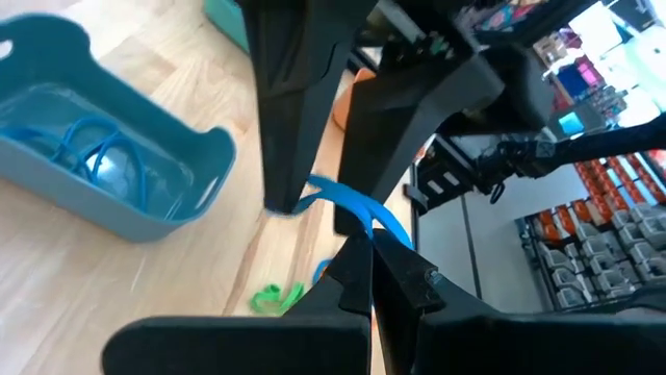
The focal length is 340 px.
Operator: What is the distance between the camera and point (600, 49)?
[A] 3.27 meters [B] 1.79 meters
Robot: A
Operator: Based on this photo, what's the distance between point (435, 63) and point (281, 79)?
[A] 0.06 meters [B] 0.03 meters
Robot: A
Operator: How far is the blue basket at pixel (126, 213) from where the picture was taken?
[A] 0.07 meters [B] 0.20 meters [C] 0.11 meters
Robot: B
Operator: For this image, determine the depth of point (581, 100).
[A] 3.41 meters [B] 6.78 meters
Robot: A
